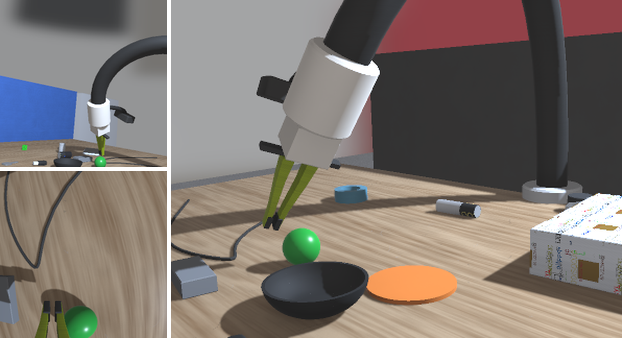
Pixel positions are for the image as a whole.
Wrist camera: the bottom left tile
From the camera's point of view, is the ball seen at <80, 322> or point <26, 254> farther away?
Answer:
point <26, 254>
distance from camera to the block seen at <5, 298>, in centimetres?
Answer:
16.2 centimetres
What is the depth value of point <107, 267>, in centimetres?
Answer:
16.2 centimetres
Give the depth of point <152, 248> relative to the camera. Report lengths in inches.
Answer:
6.1 inches
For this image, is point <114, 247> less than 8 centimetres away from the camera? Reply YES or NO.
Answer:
NO
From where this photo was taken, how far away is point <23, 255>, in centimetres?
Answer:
17.1 centimetres
